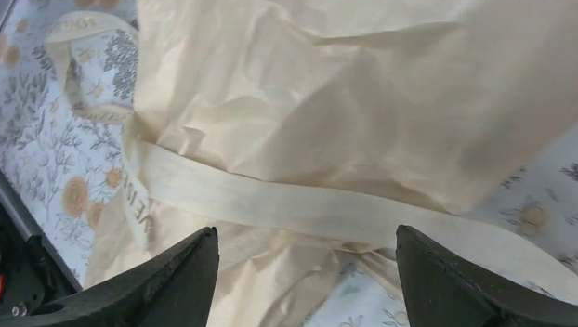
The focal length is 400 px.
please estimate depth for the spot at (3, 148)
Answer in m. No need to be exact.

Approx. 0.47 m.

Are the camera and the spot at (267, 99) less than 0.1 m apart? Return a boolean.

False

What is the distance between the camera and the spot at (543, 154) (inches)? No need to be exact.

Approx. 8 in.

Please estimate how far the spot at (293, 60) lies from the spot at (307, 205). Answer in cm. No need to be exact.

Approx. 6 cm.

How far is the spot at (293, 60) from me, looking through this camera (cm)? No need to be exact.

Approx. 17 cm.

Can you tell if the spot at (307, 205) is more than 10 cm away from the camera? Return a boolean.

True

